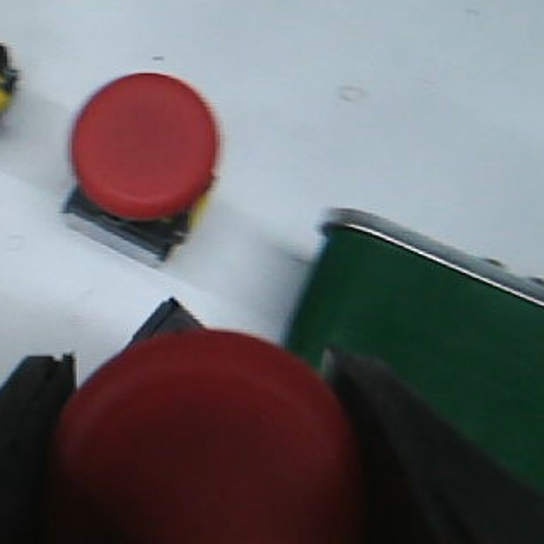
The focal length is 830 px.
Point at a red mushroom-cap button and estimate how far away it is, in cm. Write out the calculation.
Pixel: (205, 488)
Opposite edges: (46, 497), (360, 497)
Size in the image = 360 - 46 = 314 px
True size ≈ 3.6 cm
Depth = focal length · true size / size in the image = 830 · 3.6 / 314 = 9.5 cm
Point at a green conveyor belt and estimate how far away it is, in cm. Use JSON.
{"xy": [534, 394], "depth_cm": 21.0}
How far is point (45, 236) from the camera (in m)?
0.276
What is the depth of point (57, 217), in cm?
27.8
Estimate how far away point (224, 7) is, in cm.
30.2
